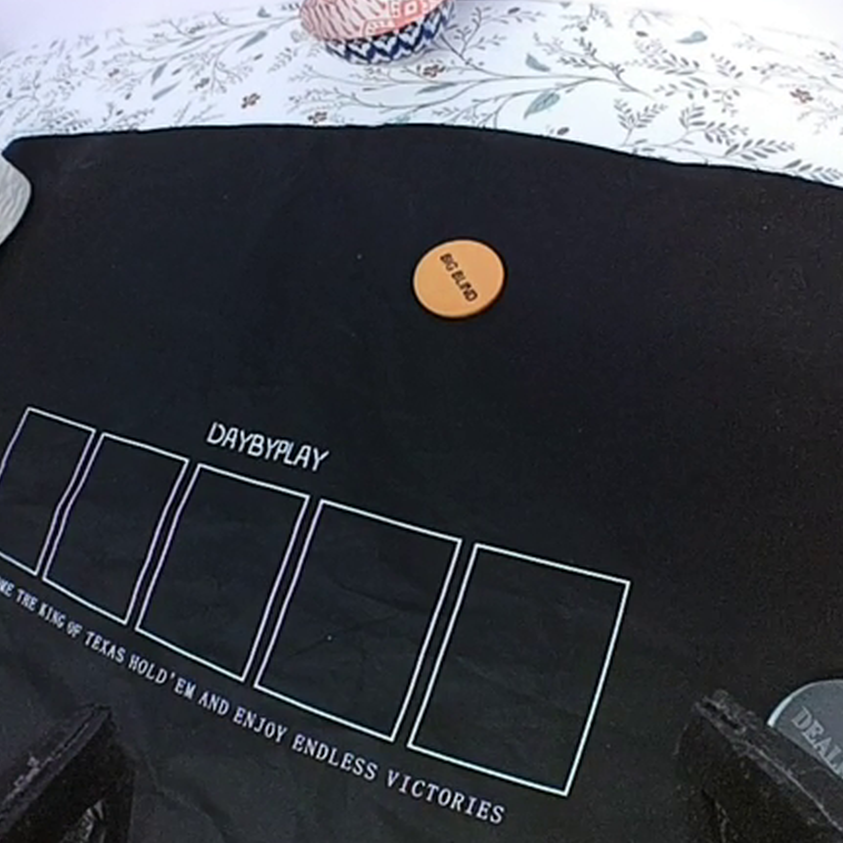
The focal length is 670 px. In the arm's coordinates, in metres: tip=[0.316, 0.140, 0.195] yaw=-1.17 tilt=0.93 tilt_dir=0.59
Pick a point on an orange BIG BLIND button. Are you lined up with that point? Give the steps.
Orange BIG BLIND button: at (458, 280)
Where the gripper would land if lowered straight down: (513, 724)
Offset right in the picture ≈ -0.009 m
Offset up in the picture ≈ 0.221 m
Picture right, in the arm's axes = (cos(yaw), sin(yaw)) = (cos(-1.17), sin(-1.17)) = (0.390, -0.921)
Picture up, in the arm's axes = (-sin(yaw), cos(yaw)) = (0.921, 0.390)
Move = offset right · picture right + offset up · picture up = -0.009 · (0.390, -0.921) + 0.221 · (0.921, 0.390) = (0.200, 0.094) m
Target = tip + move = (0.316, 0.140) + (0.200, 0.094) = (0.516, 0.234) m
Distance to move = √(0.200² + 0.094²) = 0.221 m
Lined up (within 0.02 m)? 0.221 ≥ 0.02, so no
